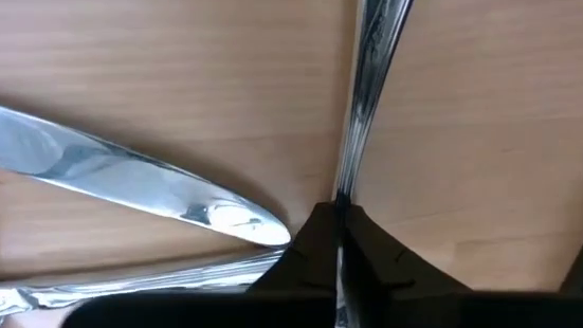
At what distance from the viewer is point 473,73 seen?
0.311ft

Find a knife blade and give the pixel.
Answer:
(114, 178)

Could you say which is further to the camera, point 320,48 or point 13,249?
point 13,249

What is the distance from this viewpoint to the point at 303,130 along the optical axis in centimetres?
10.1

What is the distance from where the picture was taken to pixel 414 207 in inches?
4.66

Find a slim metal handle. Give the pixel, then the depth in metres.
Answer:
[368, 77], 0.093 metres

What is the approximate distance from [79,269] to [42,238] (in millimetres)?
16

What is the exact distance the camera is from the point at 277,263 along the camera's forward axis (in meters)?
0.067

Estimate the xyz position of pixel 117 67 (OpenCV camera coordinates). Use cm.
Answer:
(-4.4, -2.5, 8.8)

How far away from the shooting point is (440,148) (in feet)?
0.350

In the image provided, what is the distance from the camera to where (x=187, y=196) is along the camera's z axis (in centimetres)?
10.3

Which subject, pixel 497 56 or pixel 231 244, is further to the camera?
pixel 231 244

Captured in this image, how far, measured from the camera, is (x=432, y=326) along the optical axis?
0.045m

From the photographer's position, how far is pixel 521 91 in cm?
9.9

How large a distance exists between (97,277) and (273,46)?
9.8 centimetres

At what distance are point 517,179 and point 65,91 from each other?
141 mm

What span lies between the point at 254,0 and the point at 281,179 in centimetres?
5.2

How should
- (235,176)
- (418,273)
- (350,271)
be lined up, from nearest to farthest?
(418,273) → (350,271) → (235,176)

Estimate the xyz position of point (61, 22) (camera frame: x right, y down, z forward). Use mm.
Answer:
(-54, -33, 82)
